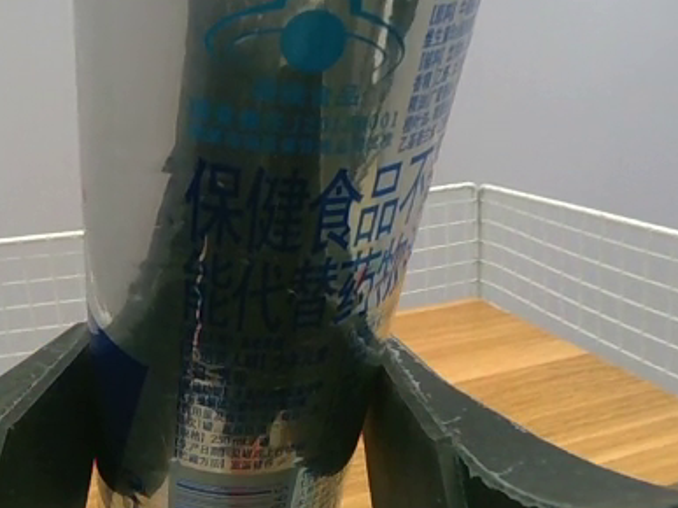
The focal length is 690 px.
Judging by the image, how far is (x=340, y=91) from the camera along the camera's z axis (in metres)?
0.07

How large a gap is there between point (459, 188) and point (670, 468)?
200mm

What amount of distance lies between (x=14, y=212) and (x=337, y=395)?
1.211 ft

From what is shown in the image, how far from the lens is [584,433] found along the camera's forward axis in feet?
0.89

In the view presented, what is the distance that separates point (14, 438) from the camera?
88mm

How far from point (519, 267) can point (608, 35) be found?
0.33 metres

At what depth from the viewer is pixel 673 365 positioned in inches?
12.27

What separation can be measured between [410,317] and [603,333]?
0.10 meters

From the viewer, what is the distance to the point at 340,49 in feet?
0.24

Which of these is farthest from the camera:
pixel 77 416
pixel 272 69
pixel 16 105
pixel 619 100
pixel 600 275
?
pixel 619 100

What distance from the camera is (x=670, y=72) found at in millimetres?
673

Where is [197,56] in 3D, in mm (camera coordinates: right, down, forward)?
(-15, -21, 72)

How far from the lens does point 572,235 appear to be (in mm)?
357

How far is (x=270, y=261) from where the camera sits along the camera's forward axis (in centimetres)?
8.4

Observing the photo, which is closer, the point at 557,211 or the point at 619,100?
the point at 557,211

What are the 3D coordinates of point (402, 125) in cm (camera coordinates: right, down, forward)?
(0.7, -1.5, 8.2)

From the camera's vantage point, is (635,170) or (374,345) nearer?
(374,345)

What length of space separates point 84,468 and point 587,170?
24.39 inches

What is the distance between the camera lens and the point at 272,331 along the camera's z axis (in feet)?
0.30

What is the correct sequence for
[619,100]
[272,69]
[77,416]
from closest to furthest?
[272,69] → [77,416] → [619,100]

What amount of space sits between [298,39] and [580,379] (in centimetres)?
28.0

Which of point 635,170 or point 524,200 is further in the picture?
point 635,170

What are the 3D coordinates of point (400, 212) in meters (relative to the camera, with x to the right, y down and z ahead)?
(0.008, -0.005, 0.091)
